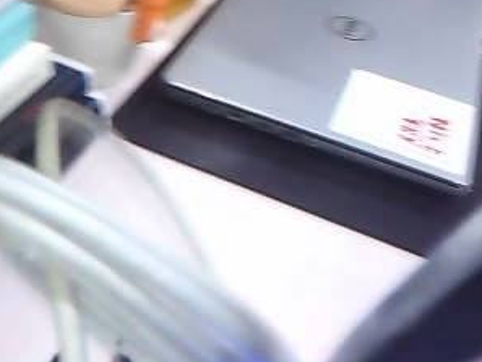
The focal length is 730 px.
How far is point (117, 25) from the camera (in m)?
0.530
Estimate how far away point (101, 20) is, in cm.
52.2
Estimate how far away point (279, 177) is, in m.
0.509
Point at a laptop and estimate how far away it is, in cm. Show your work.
Pixel: (346, 54)
Edges: (211, 13), (481, 94)
Apparent size = √((481 − 211)² + (94 − 13)²) = 282 px
Real size ≈ 22.8 cm
Distance from the camera = focal length × real size ÷ apparent size = 730 × 22.8 ÷ 282 = 59.0 cm
